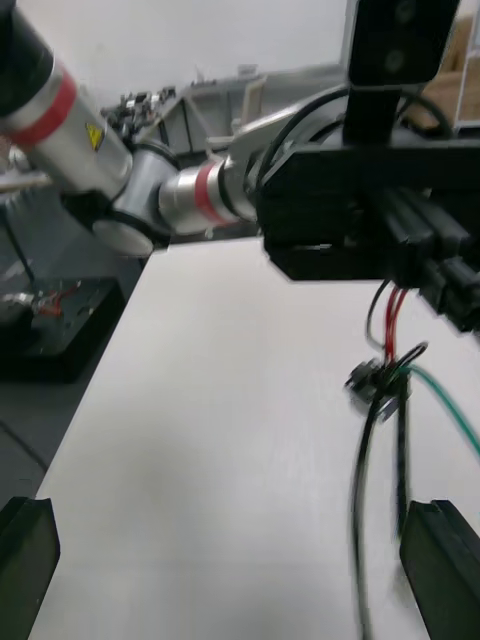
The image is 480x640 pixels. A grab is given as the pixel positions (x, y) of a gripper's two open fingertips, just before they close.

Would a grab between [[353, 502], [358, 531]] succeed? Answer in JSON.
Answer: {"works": false, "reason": "too_narrow"}

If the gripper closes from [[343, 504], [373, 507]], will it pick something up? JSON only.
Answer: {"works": true}

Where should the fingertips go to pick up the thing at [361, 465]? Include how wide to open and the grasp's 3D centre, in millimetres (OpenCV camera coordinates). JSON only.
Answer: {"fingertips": [[344, 510], [370, 515]], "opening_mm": 32, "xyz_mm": [153, 241, 489]}

